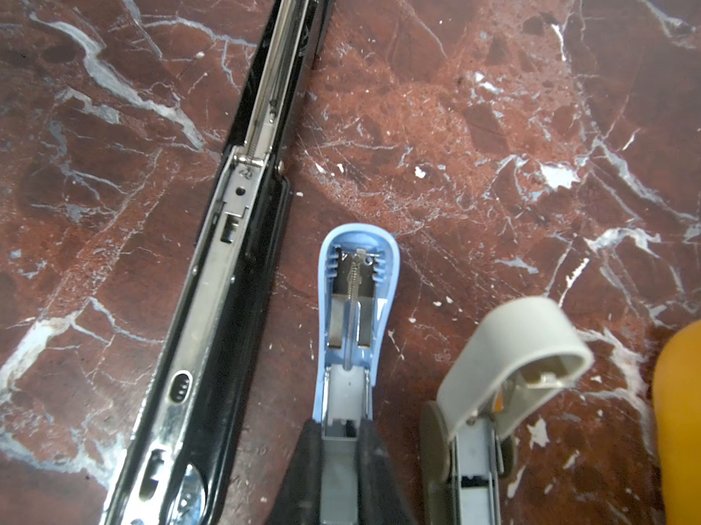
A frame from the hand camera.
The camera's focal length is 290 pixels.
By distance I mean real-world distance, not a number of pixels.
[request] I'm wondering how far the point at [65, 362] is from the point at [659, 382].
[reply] Around 26.0 centimeters
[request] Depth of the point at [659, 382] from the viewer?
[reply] Around 13.9 centimeters
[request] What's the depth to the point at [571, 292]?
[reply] Around 15.4 centimeters
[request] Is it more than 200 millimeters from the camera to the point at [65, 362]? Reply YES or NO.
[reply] NO
